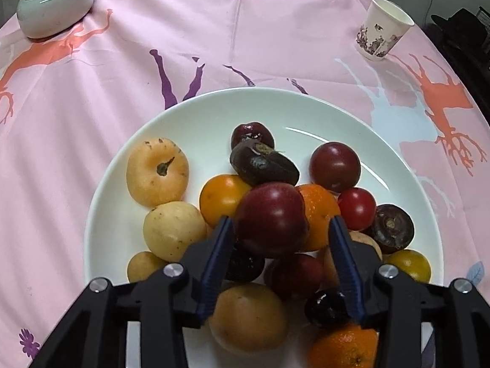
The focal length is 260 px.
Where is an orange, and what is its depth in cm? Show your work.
Pixel: (320, 204)
Edges: (317, 184), (322, 247)
Size in pixels = sqrt((322 - 317)^2 + (247 - 184)^2) = 63 px
True size: about 4.1 cm
Depth = focal length * true size / size in pixels = 260 * 4.1 / 63 = 16.9 cm
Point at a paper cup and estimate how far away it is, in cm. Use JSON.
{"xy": [386, 22], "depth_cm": 30.0}
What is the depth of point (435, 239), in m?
0.177
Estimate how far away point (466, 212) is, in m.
0.236
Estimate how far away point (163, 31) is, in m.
0.280
